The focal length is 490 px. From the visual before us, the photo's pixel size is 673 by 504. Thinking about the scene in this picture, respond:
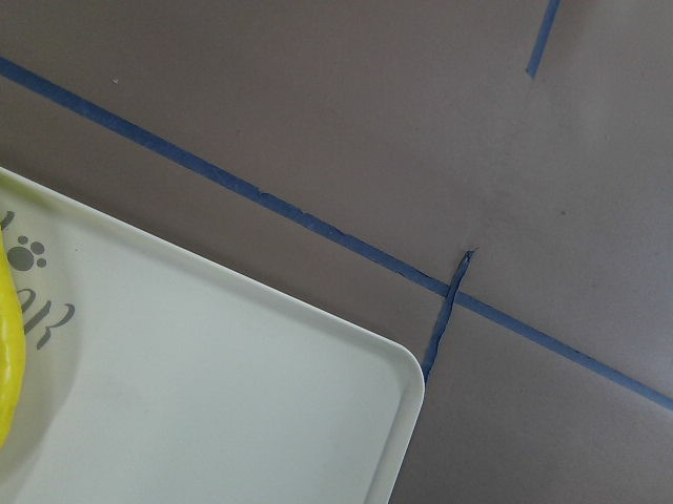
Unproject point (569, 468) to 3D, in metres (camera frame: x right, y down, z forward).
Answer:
(0.196, 0.181, 0.411)

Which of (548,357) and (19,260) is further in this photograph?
(548,357)

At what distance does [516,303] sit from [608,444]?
0.158 metres

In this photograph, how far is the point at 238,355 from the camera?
12.46 inches

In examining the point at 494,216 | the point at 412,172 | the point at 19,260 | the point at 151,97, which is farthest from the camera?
the point at 494,216

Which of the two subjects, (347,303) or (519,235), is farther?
(519,235)

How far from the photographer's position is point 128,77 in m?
0.304

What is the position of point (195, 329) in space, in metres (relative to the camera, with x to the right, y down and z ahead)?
(-0.089, 0.047, 0.308)

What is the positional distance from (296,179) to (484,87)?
183 mm

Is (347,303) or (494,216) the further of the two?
(494,216)

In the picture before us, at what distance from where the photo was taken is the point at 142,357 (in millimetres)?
296

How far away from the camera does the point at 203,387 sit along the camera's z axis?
30.8 centimetres

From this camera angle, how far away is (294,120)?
1.121 feet

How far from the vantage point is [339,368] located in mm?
340

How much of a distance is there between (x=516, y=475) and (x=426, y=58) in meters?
0.340

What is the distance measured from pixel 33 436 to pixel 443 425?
0.270 meters

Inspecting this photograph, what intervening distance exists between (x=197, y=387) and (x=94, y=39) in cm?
22.4

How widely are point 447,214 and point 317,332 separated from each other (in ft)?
0.456

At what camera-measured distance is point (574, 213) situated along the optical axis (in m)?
0.430

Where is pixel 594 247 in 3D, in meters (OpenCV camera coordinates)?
(0.230, -0.007, 0.436)

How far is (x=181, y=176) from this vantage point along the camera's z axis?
312 millimetres

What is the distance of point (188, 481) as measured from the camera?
30.1cm

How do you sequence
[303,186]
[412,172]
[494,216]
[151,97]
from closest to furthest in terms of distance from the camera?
1. [151,97]
2. [303,186]
3. [412,172]
4. [494,216]
